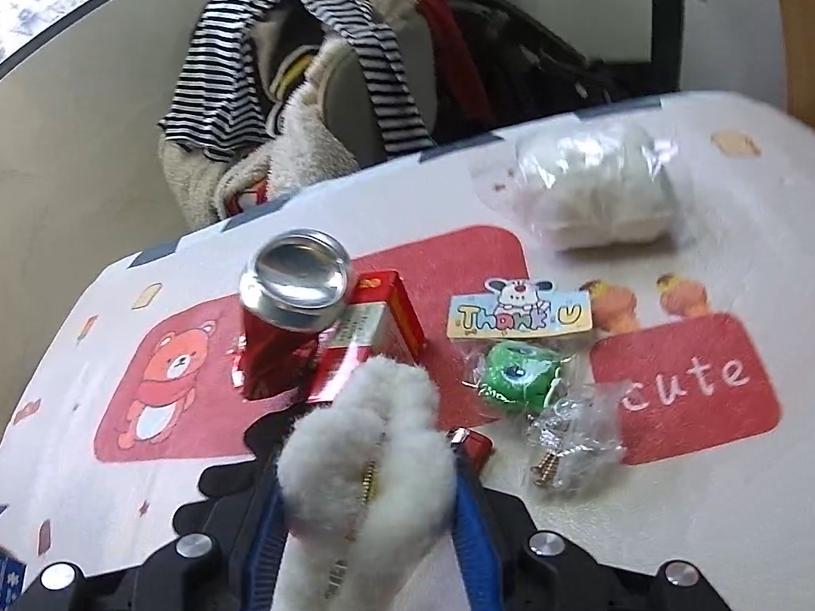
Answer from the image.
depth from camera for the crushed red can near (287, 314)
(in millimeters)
220 millimeters
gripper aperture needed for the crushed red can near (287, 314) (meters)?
0.045 meters
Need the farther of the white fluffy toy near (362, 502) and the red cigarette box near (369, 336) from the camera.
The red cigarette box
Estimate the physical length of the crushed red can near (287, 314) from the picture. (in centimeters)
9.8 centimeters
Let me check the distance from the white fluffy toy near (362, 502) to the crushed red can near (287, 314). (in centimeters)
12.6 centimeters
